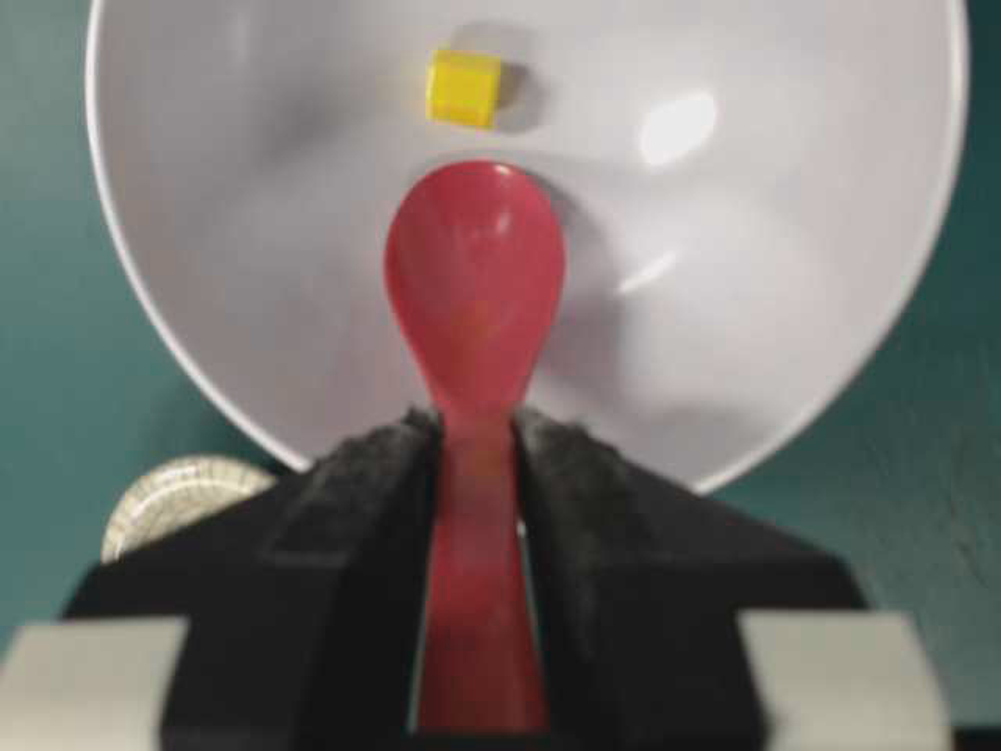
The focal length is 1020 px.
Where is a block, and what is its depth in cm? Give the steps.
Position in the image: (463, 85)
Opposite edges: (458, 124), (467, 53)
Apparent span = √((467 - 458)² + (124 - 53)²) = 72 px
Physical span ≈ 1.6 cm
Depth = focal length × physical span / apparent span = 1020 × 1.6 / 72 = 22.7 cm
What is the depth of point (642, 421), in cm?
20.3
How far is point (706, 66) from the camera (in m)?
0.217
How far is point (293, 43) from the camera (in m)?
0.218
